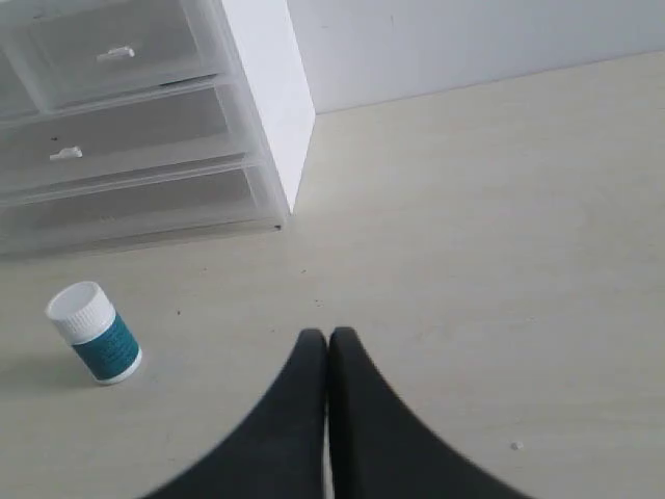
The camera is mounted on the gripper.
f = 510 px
Operator: Find a bottle. Give the pixel, then the depth in cm. Write "None" for anything that's not in the picture.
Robot: 95,333, 34.6 cm
Operator: Tell me how far it is between the surface at 448,36 and the cabinet near 266,84. Measure in cm. Tell me briefly. Write "None" for anything that's not in the picture.
Robot: About 25.2 cm.
Operator: Say the depth of the surface at 346,120. Measure in cm. Tell me briefly.
Robot: 65.2 cm from the camera.
